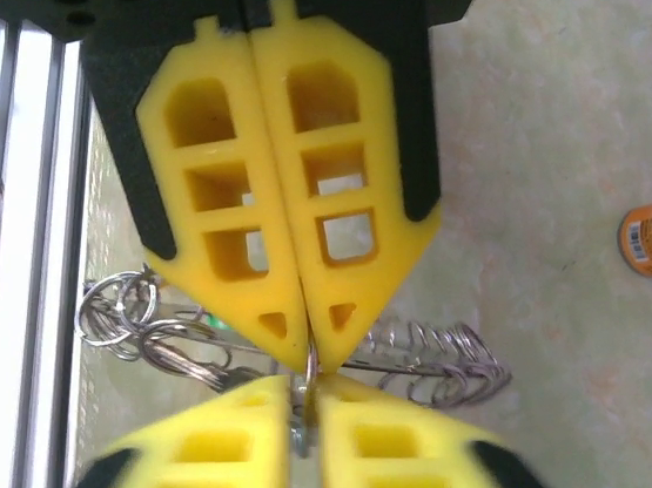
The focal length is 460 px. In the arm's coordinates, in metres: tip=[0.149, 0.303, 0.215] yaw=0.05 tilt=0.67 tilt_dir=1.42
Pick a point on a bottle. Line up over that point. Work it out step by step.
Bottle: pixel (640, 235)
Spot straight below the gripper: (251, 348)
Gap right in the picture ≈ 0.270 m
Gap up in the picture ≈ 0.070 m
Picture right, in the arm's axes = (cos(yaw), sin(yaw)) = (cos(0.05), sin(0.05)) = (0.999, 0.050)
Picture up, in the arm's axes = (-sin(yaw), cos(yaw)) = (-0.050, 0.999)
Move = gap right × picture right + gap up × picture up = 0.270 × (0.999, 0.050) + 0.070 × (-0.050, 0.999) = (0.266, 0.083) m
Goal = tip + move = (0.149, 0.303) + (0.266, 0.083) = (0.415, 0.386) m
Length of the move = √(0.266² + 0.083²) = 0.279 m
Already lined up (within 0.02 m)? 0.279 ≥ 0.02, so no
